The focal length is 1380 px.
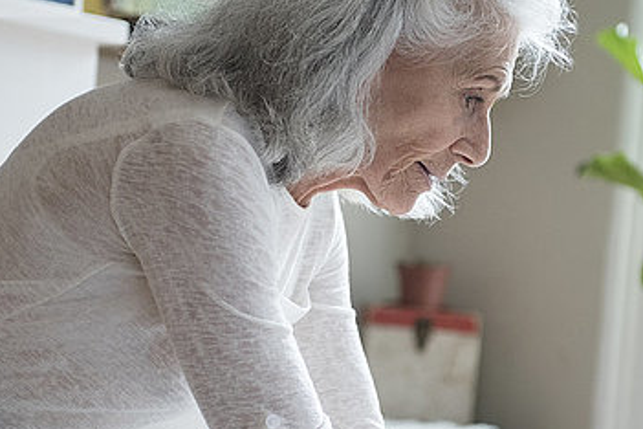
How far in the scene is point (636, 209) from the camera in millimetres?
2926

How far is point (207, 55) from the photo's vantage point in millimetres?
1249

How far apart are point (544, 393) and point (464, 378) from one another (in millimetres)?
200

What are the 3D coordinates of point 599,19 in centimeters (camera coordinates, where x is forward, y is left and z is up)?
(299, -60, 42)

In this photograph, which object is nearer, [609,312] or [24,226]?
[24,226]

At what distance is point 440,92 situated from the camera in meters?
1.28

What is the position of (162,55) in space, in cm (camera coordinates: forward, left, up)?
(127, 14, 14)

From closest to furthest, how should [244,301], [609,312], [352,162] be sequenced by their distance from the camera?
[244,301] → [352,162] → [609,312]

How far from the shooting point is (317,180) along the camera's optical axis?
4.29 feet

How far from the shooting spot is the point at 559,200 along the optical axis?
3018 millimetres

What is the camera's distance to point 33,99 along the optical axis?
2.11 meters

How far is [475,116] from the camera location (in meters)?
1.32

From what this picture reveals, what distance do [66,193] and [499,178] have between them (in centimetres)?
205

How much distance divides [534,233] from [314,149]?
6.21 ft

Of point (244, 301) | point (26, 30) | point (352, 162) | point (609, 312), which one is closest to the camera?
point (244, 301)

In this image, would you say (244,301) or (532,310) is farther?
(532,310)

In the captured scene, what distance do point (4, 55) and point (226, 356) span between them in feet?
3.79

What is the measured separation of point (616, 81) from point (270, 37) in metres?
1.83

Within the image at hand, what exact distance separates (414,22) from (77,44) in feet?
3.38

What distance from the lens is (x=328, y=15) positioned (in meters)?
1.21

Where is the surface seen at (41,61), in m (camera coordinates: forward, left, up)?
(2.11, 0.42, 0.23)

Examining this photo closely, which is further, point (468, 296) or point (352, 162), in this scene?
point (468, 296)

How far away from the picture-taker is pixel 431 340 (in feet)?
9.68
